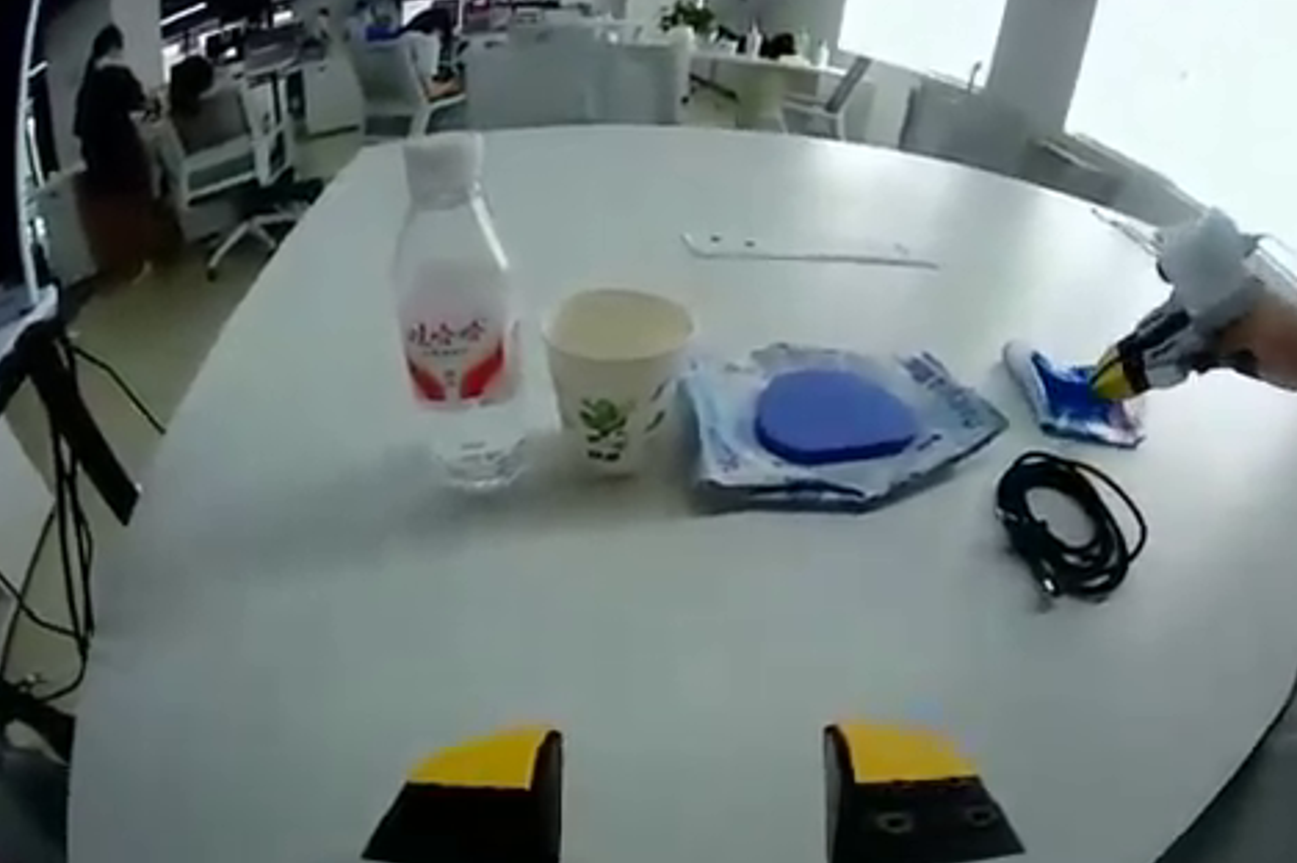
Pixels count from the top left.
Is the paper cup narrow enough to fit in a gripper that opens to 10 centimeters?
a) Yes
b) No
a
Going by the image alone, is the blue disc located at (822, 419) on the right or the left of the paper cup?
a) right
b) left
a
